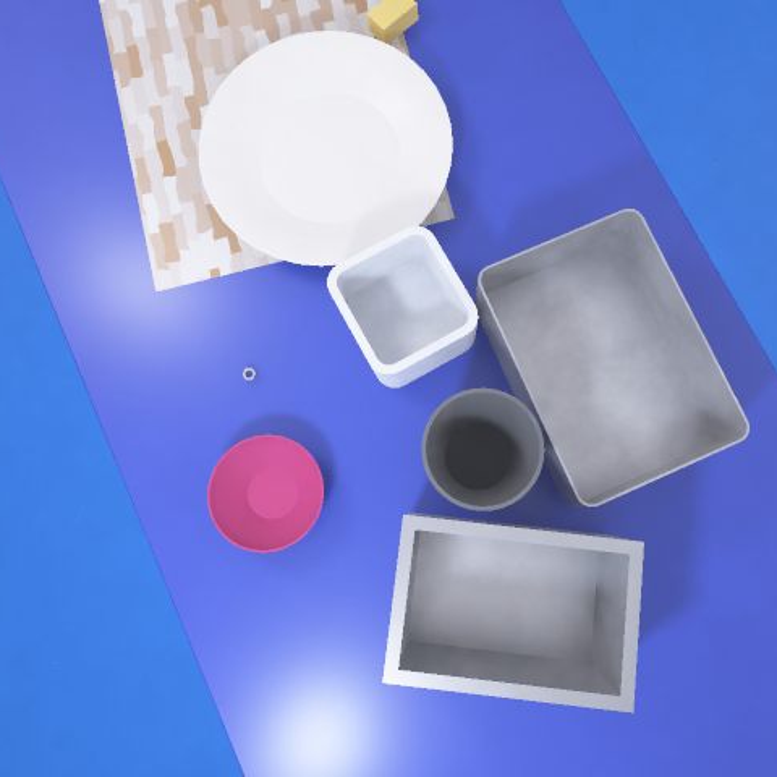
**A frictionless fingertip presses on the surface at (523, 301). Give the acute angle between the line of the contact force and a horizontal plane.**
approximately 90°

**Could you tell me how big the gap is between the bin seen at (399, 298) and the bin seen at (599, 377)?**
approximately 0.8 cm

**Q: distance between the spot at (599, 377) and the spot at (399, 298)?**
approximately 18.0 cm

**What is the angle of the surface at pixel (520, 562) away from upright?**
approximately 90°

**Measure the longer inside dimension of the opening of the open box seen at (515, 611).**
approximately 14.1 cm

